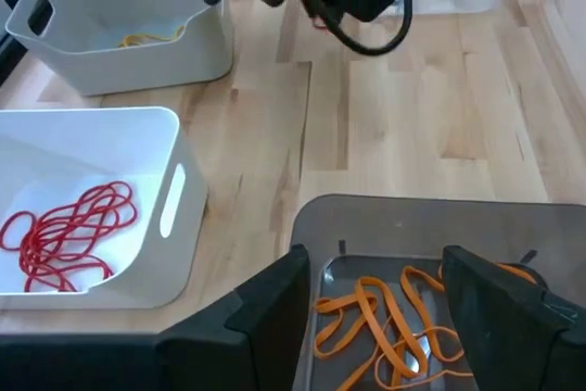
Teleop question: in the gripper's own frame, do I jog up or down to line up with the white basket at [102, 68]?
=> up
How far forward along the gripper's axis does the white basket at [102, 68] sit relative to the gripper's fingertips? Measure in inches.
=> 11.2 inches
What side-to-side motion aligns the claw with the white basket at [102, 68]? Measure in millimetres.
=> 261 millimetres left
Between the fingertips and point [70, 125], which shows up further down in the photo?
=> the fingertips
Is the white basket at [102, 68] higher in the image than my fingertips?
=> yes
